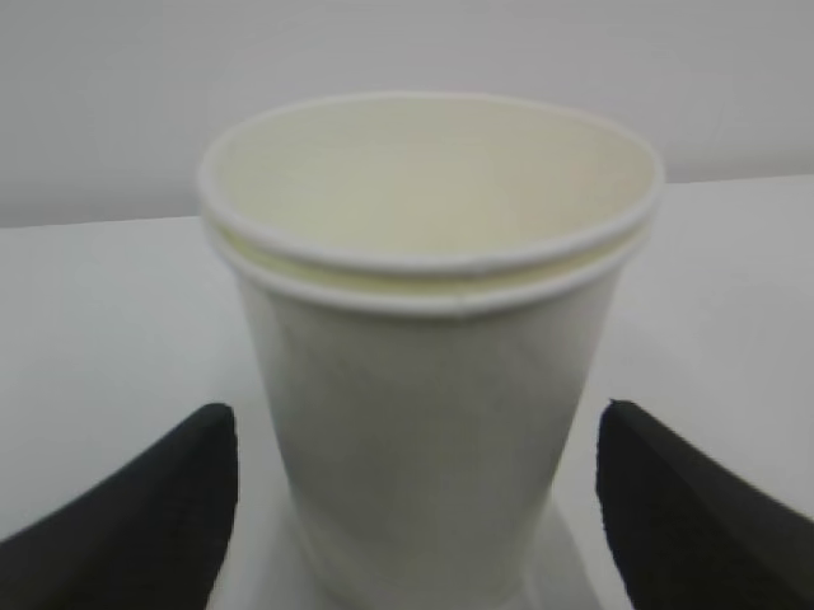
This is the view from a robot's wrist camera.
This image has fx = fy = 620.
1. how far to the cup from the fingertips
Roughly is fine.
Around 4 centimetres.
